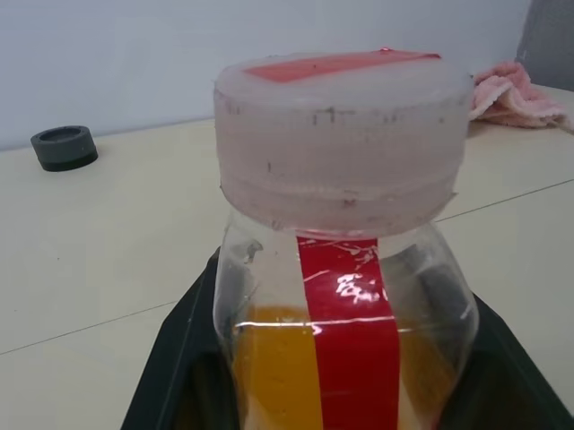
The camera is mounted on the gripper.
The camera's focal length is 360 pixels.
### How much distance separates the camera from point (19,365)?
0.211 meters

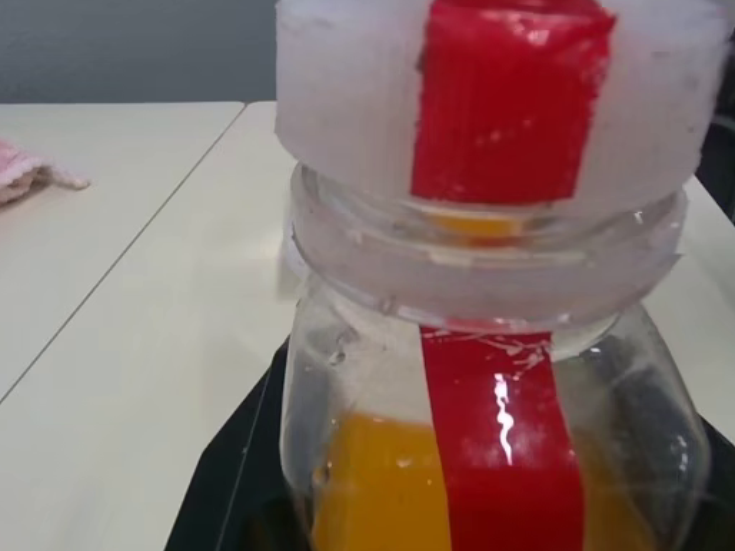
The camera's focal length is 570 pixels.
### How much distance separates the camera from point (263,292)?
0.356 meters

